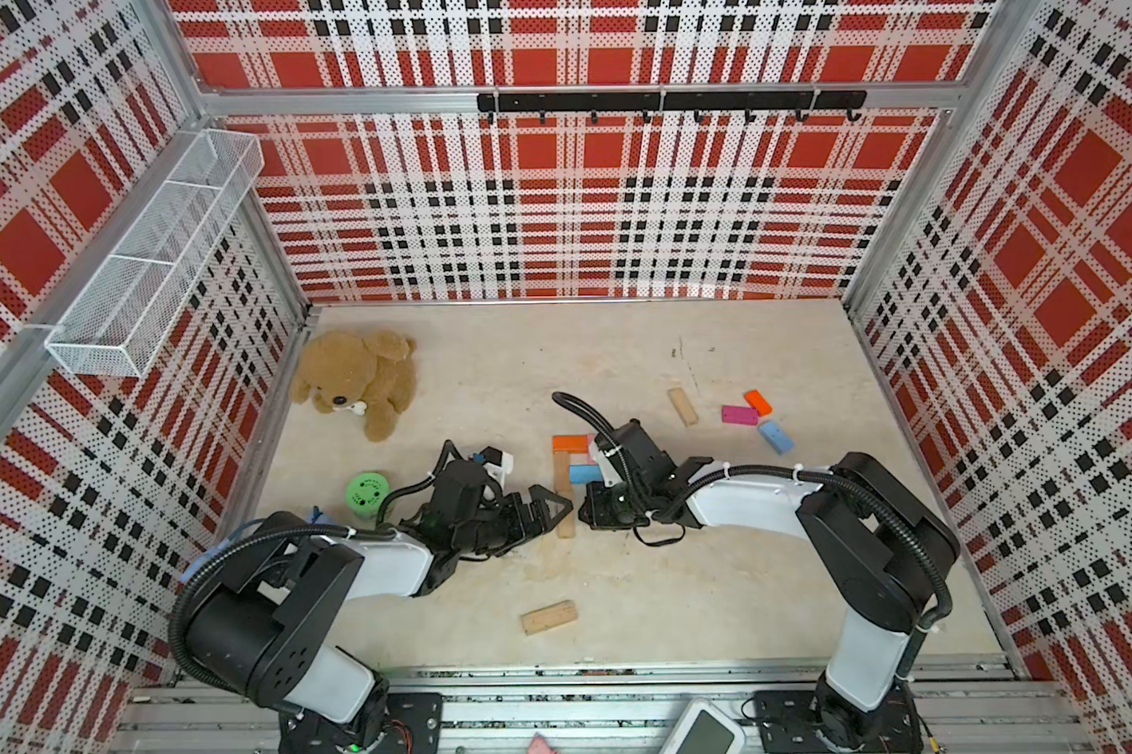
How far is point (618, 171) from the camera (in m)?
1.044
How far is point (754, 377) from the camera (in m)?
1.111
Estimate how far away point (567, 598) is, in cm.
85.5
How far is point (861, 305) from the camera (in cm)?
122.6
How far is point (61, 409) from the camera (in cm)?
67.2
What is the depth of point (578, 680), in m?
0.802
